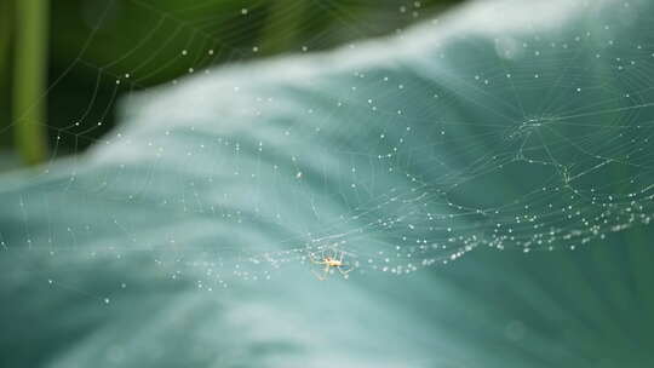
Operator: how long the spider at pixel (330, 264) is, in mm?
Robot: 13 mm
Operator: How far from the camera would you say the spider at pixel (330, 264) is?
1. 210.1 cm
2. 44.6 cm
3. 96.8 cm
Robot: 2
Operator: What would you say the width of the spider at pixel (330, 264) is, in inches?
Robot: 0.4 in
